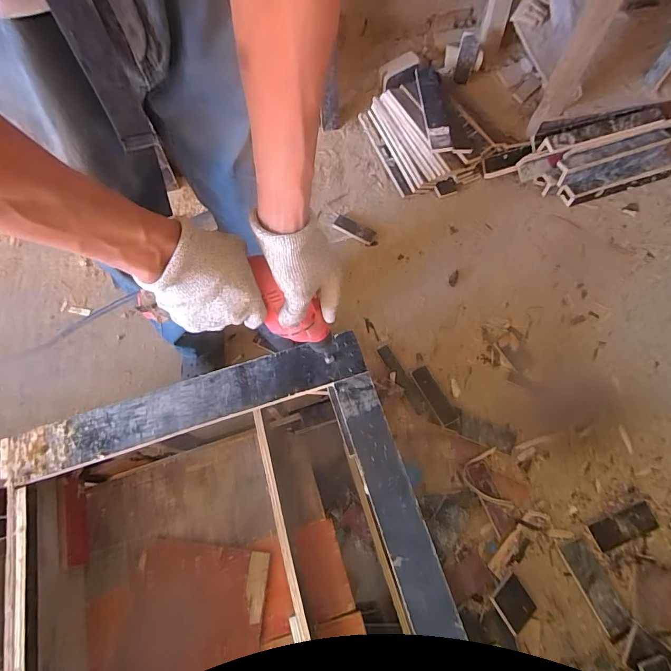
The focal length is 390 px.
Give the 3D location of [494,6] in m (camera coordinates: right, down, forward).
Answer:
(0.571, -1.183, 1.410)

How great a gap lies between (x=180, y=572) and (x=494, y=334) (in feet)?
3.075

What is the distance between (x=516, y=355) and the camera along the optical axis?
1085 millimetres

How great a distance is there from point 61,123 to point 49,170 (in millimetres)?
169

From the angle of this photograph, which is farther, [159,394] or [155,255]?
[159,394]

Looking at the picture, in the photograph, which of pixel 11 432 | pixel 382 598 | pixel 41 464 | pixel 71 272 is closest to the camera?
pixel 41 464

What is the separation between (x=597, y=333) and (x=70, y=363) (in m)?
1.483

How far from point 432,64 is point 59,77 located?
152.4 centimetres

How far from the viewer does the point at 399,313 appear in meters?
1.149

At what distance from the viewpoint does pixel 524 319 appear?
3.713 feet

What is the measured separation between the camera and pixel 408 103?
1301 millimetres

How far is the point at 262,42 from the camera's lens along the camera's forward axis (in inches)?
11.34

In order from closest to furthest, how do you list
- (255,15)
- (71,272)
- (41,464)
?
(255,15), (41,464), (71,272)

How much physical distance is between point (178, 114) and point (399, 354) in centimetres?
78.8

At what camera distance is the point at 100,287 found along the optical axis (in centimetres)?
118.9

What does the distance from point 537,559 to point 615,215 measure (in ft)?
3.533

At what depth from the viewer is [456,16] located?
151.5 cm

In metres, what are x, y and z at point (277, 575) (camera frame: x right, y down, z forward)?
(-0.096, 0.397, 0.649)

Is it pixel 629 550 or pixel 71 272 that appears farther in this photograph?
pixel 71 272

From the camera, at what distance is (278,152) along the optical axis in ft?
1.092

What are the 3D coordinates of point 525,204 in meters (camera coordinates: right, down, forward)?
(0.631, -0.433, 1.302)

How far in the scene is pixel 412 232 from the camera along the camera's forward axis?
1.259 m

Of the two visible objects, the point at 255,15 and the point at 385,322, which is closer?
the point at 255,15
